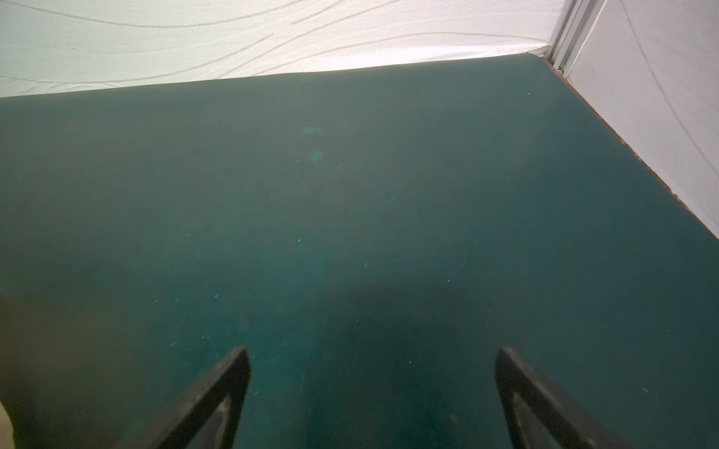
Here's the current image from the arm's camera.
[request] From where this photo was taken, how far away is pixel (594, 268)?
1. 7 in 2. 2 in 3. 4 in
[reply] 1. 7 in
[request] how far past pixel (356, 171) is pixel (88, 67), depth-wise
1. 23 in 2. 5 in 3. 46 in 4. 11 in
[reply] 2. 5 in
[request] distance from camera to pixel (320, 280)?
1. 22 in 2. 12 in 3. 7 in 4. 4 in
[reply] 3. 7 in
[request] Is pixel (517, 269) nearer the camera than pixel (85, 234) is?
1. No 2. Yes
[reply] 2. Yes
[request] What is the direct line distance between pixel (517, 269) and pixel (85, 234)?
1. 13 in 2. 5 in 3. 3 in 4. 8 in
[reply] 1. 13 in
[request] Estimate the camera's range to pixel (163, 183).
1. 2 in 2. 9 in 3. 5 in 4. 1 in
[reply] 2. 9 in
